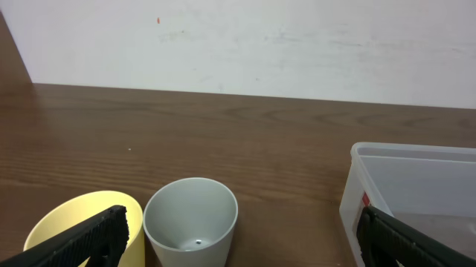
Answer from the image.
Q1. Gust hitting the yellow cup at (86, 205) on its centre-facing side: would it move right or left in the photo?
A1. Left

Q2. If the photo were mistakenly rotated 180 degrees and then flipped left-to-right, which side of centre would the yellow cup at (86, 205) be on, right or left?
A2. Left

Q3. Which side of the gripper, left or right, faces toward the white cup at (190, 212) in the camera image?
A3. Left

